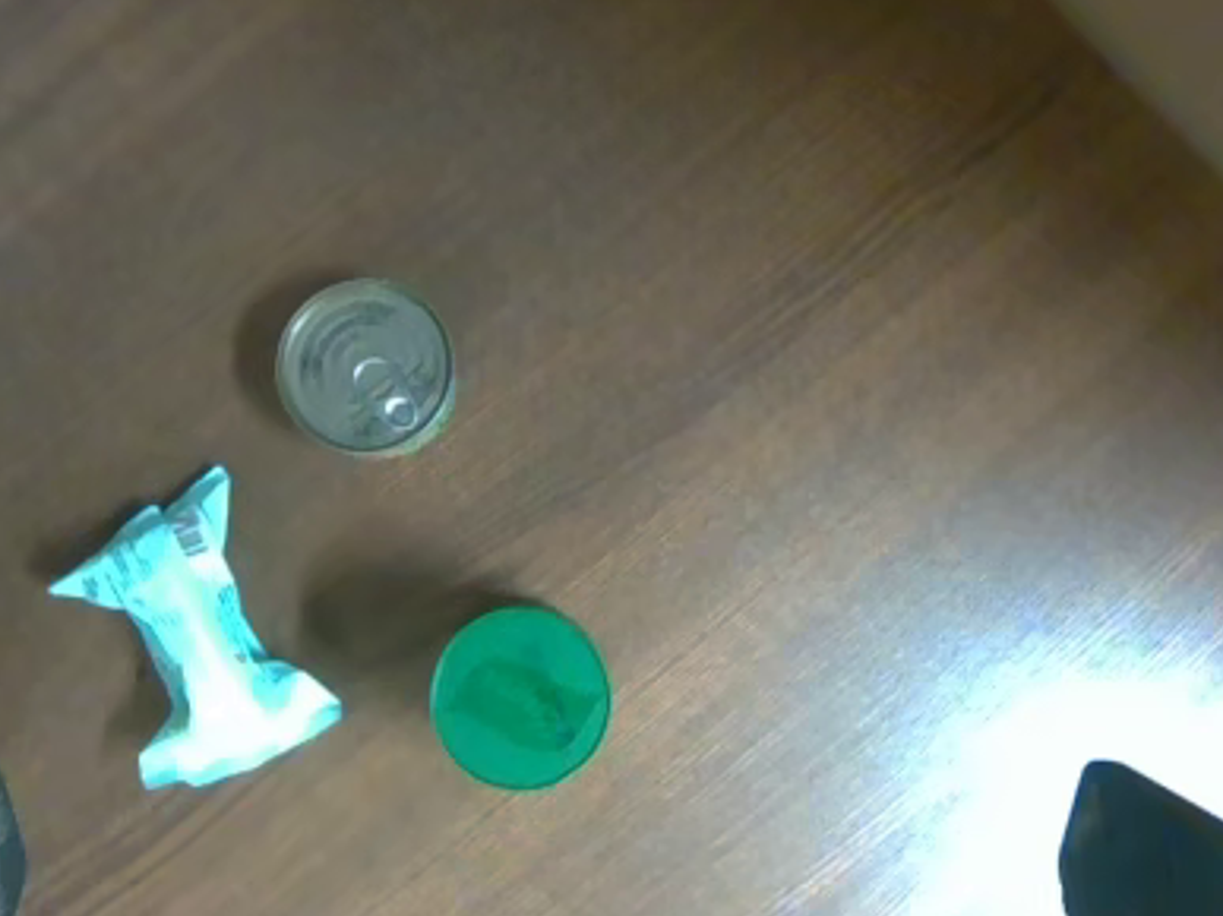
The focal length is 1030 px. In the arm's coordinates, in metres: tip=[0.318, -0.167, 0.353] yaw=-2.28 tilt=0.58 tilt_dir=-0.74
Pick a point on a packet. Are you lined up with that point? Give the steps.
Packet: pixel (251, 709)
Where the gripper would land: (538, 655)
Error right in the image ≈ -0.115 m
Error up in the image ≈ -0.024 m
Image right, in the arm's axes = (cos(yaw), sin(yaw)) = (cos(-2.28), sin(-2.28)) = (-0.651, -0.759)
Image up, in the arm's axes = (-sin(yaw), cos(yaw)) = (0.759, -0.651)
Move = error right × image right + error up × image up = -0.115 × (-0.651, -0.759) + (-0.024) × (0.759, -0.651) = (0.057, 0.103) m
Goal = tip + move = (0.318, -0.167) + (0.057, 0.103) = (0.375, -0.064) m
Distance to move = √(0.057² + 0.103²) = 0.118 m
Lined up (within 0.02 m)? 0.118 ≥ 0.02, so no
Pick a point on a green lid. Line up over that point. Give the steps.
Green lid: pixel (516, 690)
Where the gripper would land: (538, 655)
Error right in the image ≈ -0.008 m
Error up in the image ≈ -0.012 m
Image right, in the arm's axes = (cos(yaw), sin(yaw)) = (cos(-2.28), sin(-2.28)) = (-0.651, -0.759)
Image up, in the arm's axes = (-sin(yaw), cos(yaw)) = (0.759, -0.651)
Move = error right × image right + error up × image up = -0.008 × (-0.651, -0.759) + (-0.012) × (0.759, -0.651) = (-0.004, 0.014) m
Goal = tip + move = (0.318, -0.167) + (-0.004, 0.014) = (0.314, -0.153) m
Distance to move = √((-0.004)² + 0.014²) = 0.015 m
Lined up before the move (within 0.02 m)? 0.015 < 0.02, so yes
